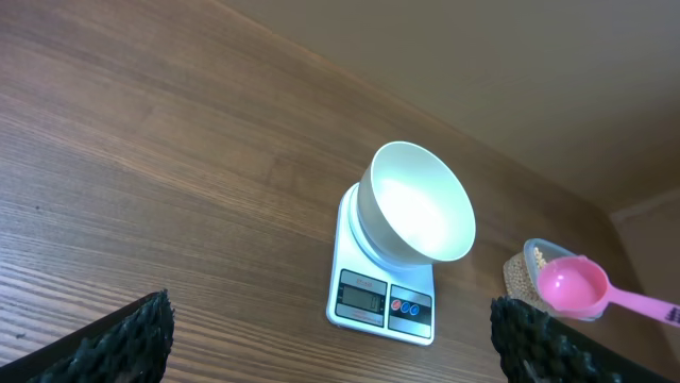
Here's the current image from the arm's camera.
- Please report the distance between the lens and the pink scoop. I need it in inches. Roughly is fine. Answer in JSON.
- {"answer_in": 16}
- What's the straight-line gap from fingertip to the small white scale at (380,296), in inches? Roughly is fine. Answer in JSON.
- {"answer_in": 14}
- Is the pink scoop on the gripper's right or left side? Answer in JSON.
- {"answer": "right"}
